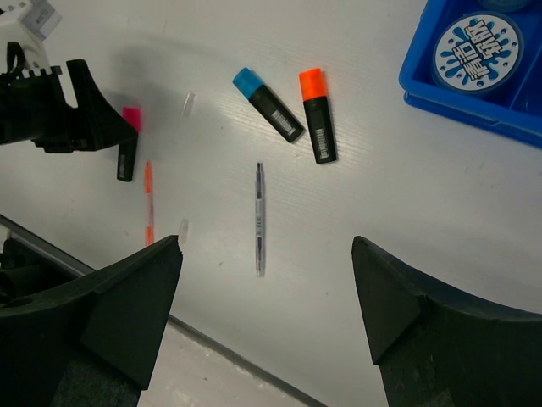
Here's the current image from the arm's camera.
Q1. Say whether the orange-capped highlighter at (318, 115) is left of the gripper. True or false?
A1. false

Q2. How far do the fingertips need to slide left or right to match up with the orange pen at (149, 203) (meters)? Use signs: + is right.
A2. -0.182

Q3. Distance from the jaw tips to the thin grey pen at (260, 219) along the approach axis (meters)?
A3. 0.169

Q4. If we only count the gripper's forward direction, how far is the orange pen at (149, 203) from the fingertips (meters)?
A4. 0.222

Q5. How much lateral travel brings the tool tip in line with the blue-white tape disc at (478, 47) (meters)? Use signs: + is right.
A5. 0.163

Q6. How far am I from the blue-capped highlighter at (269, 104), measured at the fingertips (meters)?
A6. 0.272

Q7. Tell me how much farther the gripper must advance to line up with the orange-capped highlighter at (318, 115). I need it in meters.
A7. 0.230

